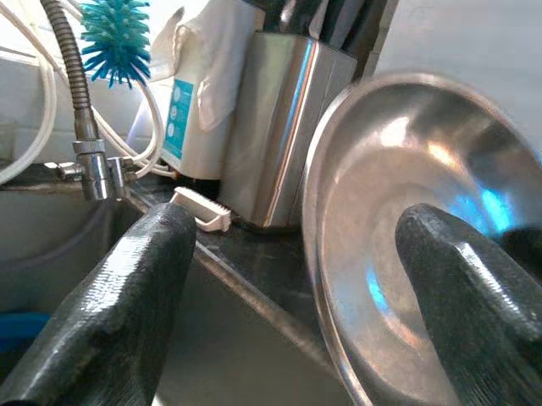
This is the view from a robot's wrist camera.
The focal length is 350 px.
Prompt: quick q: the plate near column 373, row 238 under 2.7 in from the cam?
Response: No

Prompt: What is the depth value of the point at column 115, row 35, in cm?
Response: 28.7 cm or so.

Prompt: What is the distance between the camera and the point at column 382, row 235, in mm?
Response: The point at column 382, row 235 sits about 163 mm away.

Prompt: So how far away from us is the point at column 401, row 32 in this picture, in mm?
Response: I'd say 587 mm.

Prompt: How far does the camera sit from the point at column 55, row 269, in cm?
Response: That's 44.4 cm.

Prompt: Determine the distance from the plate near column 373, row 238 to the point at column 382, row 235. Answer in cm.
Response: I'd say 0.5 cm.

